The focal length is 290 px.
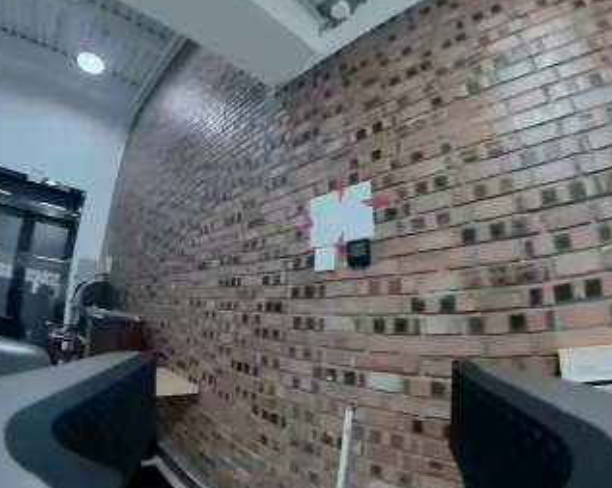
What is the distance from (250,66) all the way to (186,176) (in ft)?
3.99

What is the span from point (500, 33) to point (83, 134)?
673.2 cm

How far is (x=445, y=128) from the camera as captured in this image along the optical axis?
85.5 centimetres

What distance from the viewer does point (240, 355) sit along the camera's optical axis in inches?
54.61

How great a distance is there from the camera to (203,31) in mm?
1197

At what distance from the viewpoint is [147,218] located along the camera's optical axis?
2.96m

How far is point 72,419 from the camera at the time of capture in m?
0.04

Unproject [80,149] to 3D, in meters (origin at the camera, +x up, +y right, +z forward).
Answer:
(1.805, -4.490, 4.754)

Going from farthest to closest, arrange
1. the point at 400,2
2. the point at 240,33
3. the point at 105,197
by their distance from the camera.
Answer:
the point at 105,197
the point at 240,33
the point at 400,2

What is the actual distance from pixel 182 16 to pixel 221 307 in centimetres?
151.8

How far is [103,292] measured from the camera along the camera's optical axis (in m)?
3.14

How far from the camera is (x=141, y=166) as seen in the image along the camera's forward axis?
148.27 inches

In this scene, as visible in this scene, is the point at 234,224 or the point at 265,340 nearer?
the point at 265,340

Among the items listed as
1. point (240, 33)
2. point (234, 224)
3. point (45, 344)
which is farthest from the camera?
point (45, 344)

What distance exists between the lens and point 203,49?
300.7 cm

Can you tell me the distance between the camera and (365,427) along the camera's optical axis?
2.865 feet

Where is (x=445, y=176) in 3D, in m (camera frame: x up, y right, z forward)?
(0.203, 0.429, 0.838)

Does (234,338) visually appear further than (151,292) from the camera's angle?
No

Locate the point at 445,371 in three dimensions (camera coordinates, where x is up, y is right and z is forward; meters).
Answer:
(-0.359, 0.384, 0.748)

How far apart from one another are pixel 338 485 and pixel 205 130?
246.1 cm

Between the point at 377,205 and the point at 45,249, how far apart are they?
5.90 metres

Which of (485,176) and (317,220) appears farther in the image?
(317,220)

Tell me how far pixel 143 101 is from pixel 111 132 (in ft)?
3.16
